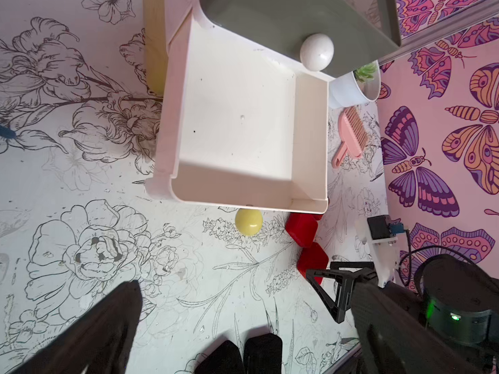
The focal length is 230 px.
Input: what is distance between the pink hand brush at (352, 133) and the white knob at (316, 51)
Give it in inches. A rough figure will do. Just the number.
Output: 17
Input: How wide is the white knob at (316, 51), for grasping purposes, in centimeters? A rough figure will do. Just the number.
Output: 3
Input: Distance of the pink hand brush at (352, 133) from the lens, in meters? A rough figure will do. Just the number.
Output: 0.58
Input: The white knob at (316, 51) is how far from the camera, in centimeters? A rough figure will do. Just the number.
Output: 19
